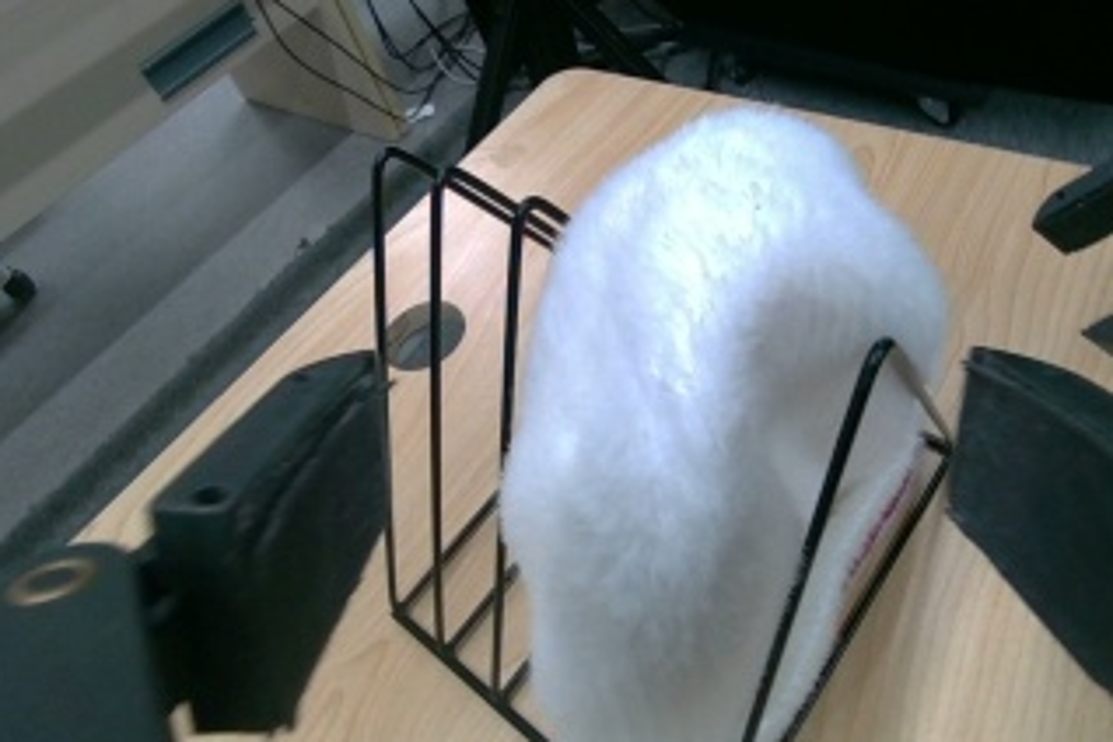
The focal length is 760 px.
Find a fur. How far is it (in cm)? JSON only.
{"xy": [733, 274], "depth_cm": 12.6}
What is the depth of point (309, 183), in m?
1.585
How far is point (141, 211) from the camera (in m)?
1.657
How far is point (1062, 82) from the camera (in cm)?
115.7
